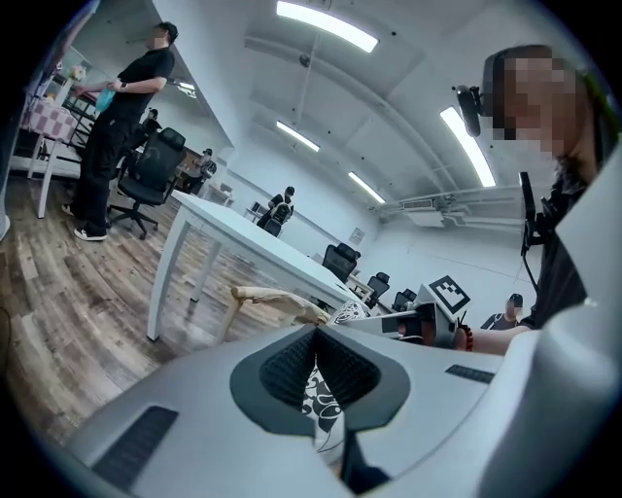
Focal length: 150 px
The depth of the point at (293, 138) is 3.856 metres.
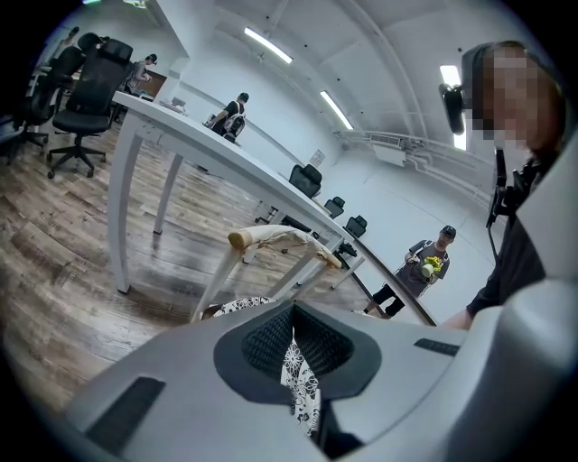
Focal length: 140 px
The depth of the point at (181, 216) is 1.043 metres.
